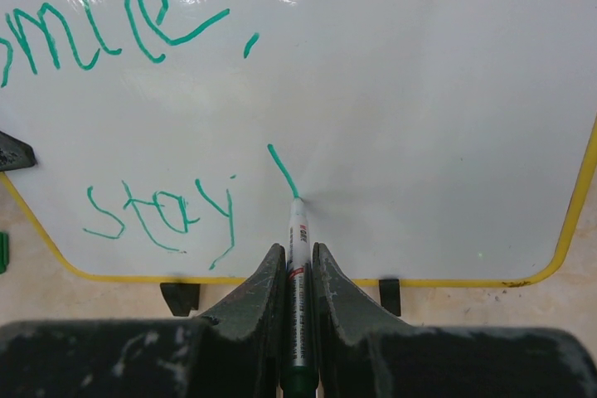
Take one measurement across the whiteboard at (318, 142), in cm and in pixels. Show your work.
Physical size: about 31.6 cm
Endpoints: (26, 142), (588, 142)
Size in the image = 588 - 26 = 562 px
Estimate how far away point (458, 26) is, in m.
0.157
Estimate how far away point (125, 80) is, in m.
0.184
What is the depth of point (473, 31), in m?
0.158
